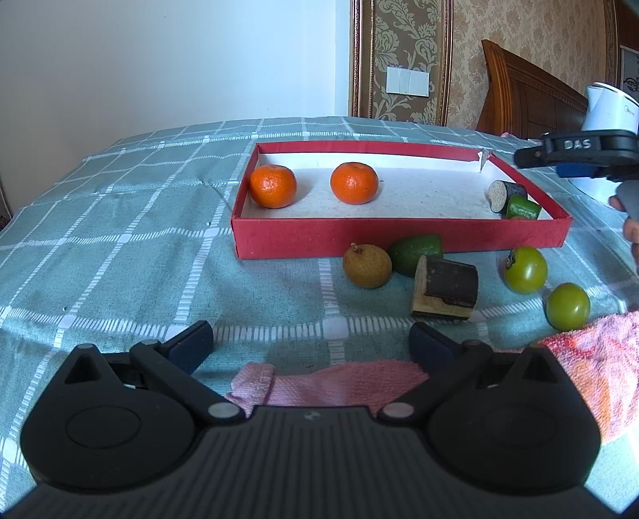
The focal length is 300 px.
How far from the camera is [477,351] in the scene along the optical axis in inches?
3.35

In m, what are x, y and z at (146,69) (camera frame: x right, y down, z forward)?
(-0.471, -0.524, 0.639)

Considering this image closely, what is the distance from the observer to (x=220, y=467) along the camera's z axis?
0.04 meters

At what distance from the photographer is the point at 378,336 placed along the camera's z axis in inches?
6.08

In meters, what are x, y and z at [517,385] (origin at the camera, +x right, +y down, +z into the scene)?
(0.055, 0.035, 0.059)

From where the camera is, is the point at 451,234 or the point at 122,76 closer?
the point at 451,234

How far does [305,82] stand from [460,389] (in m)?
0.94

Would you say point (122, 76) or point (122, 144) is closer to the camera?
point (122, 144)

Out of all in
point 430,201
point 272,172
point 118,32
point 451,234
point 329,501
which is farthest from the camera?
point 118,32

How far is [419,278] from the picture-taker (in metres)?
0.16

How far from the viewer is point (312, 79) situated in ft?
2.68

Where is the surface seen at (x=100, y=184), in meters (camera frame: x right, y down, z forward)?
(-0.307, -0.100, 0.347)

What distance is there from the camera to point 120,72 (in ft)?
2.00

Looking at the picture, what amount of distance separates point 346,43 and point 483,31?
2.231 feet

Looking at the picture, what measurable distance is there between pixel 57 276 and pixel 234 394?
0.21 m

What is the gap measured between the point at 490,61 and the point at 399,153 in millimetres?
1019

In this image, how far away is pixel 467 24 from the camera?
791 mm

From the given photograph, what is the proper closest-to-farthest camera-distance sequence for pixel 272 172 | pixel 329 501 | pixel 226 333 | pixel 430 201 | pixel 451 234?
1. pixel 329 501
2. pixel 226 333
3. pixel 451 234
4. pixel 272 172
5. pixel 430 201

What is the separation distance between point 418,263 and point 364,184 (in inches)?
4.26

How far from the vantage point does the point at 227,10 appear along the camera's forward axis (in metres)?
0.62

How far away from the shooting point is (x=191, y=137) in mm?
493

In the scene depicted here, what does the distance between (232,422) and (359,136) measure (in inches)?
20.09

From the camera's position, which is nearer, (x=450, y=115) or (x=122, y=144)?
(x=122, y=144)
